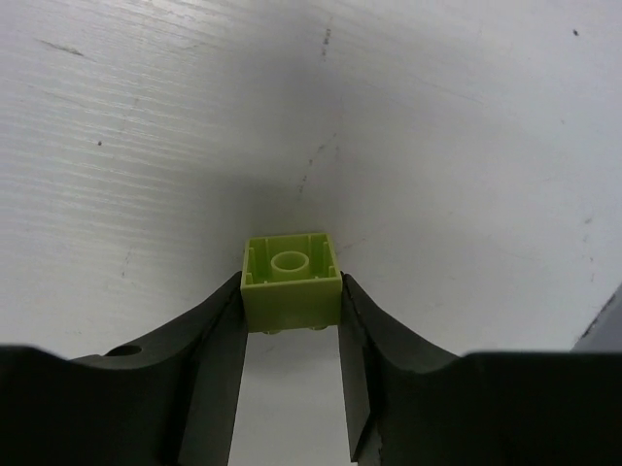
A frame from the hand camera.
1. Measure the spot at pixel x=240, y=410 to the spot at pixel x=97, y=42, straight line. (in centimeters) Answer in a sentence.
The actual distance between the spot at pixel x=240, y=410 and the spot at pixel x=97, y=42 is close to 16.6 cm.
2. Would you say the spot at pixel x=248, y=310 is behind the spot at pixel x=240, y=410, depth-wise, from the camera's view?
Nope.
3. the depth at the spot at pixel x=477, y=155 in centimeters? Answer in a sentence.
Relative to the camera, the spot at pixel x=477, y=155 sits at a depth of 14.1 cm.
4. Find the distance between the spot at pixel x=477, y=155 and the spot at pixel x=523, y=137. (in centimeters) Answer in a sentence.
The distance of the spot at pixel x=477, y=155 from the spot at pixel x=523, y=137 is about 1.8 cm.
5. Okay, the spot at pixel x=218, y=49 versus the spot at pixel x=523, y=137: which one's closer to the camera? Answer in a sentence.
Between the spot at pixel x=218, y=49 and the spot at pixel x=523, y=137, the one closer to the camera is the spot at pixel x=218, y=49.
6. Tell me the distance between the spot at pixel x=218, y=49 and the spot at pixel x=248, y=310. (in centimeters) Answer in a sentence.
From the spot at pixel x=218, y=49 to the spot at pixel x=248, y=310 it is 8.1 cm.
7. is the spot at pixel x=97, y=42 further away than 6 cm from cam
Yep.
